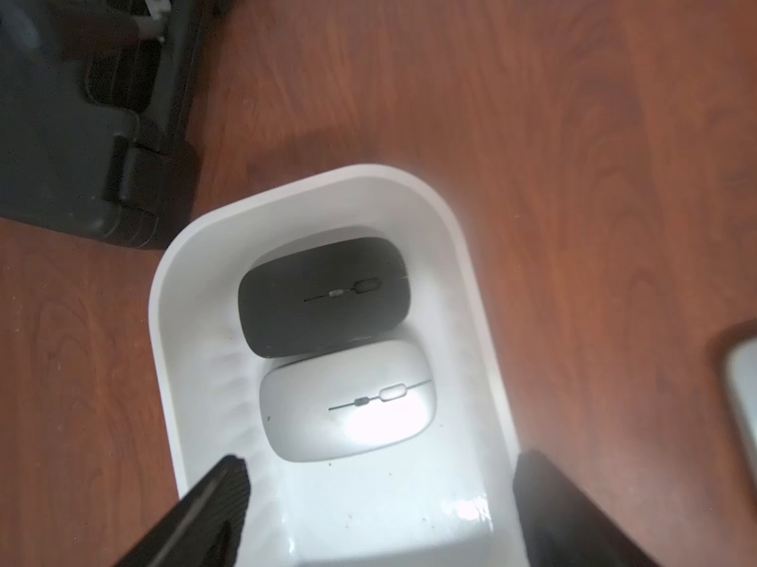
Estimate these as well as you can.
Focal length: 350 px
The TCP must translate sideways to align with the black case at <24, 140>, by 20.6 centimeters left.
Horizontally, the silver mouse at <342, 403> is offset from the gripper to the left.
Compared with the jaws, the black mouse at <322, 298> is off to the left.
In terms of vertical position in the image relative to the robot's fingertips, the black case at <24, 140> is further up.
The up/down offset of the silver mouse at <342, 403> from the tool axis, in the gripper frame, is 6.6 centimeters down.
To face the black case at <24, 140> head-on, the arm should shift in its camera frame up.
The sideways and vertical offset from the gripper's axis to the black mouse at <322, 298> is 3.7 centimeters left and 2.0 centimeters down.
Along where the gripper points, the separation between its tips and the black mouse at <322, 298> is 11.3 centimeters.
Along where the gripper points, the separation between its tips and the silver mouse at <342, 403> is 8.1 centimeters.
